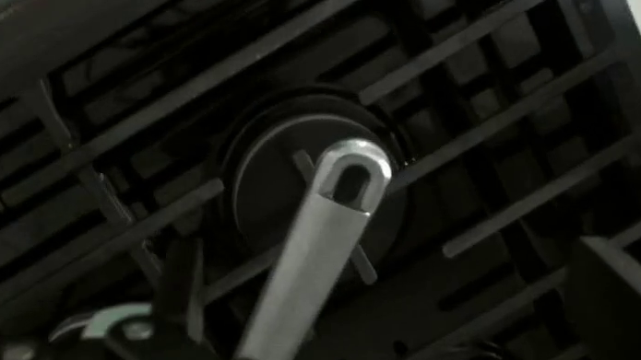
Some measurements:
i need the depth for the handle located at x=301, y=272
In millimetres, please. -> Roughly 270 mm.
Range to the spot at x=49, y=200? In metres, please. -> Roughly 0.383 m.
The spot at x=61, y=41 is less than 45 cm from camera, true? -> Yes.
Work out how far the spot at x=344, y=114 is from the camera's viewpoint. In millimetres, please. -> Roughly 411 mm.
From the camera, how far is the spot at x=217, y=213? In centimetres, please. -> Roughly 41.2 cm.
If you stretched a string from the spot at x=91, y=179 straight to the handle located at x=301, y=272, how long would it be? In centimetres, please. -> Roughly 14.9 cm.
